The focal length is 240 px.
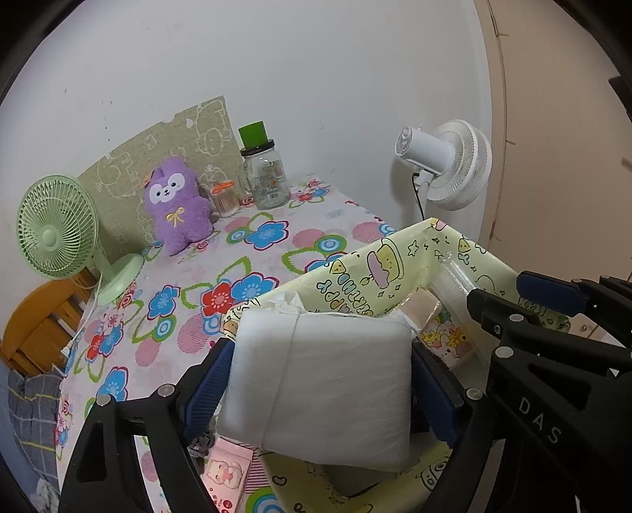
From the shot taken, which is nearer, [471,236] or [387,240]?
[387,240]

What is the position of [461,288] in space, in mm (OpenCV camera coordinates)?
(112, 10, 168)

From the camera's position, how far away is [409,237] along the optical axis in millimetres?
191

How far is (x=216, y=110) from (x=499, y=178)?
114.7 cm

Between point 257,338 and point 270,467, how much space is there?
62 mm

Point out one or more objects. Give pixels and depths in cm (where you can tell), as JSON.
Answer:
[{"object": "glass jar", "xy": [267, 178]}, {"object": "white soft pack", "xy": [319, 391], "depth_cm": 8.5}, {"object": "green desk fan", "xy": [59, 233]}, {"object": "yellow cartoon-print box", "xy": [356, 277], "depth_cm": 18.8}, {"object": "purple plush toy", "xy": [176, 205], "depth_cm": 42.6}, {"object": "swab jar", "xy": [225, 198], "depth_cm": 50.2}]

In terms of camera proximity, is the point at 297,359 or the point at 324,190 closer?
the point at 297,359

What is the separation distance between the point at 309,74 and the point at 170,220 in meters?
0.494

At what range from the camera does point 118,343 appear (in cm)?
29.7

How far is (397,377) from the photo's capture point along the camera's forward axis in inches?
3.41

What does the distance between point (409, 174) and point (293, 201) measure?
503mm

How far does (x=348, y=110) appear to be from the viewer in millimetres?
564

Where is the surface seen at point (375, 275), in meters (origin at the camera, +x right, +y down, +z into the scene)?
(0.045, 0.000, 0.194)

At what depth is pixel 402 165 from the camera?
2.419 feet

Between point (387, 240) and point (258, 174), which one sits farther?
point (258, 174)

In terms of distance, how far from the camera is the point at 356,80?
51.1 centimetres

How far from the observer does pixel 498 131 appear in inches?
27.61

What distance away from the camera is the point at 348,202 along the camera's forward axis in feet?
1.497
